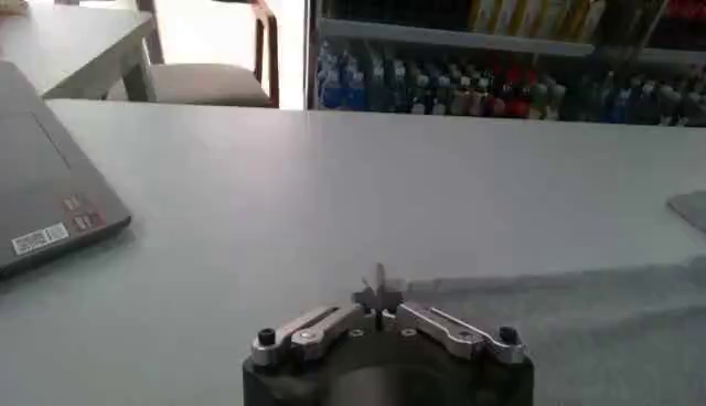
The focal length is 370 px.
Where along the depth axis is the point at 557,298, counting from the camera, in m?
Around 0.243 m.
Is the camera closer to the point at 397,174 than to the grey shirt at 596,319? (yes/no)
No.
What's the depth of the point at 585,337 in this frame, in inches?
Around 8.7 in.
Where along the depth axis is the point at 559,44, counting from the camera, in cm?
Around 112.7 cm.
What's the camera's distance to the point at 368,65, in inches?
Around 46.1 in.
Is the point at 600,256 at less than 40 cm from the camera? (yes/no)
Yes.
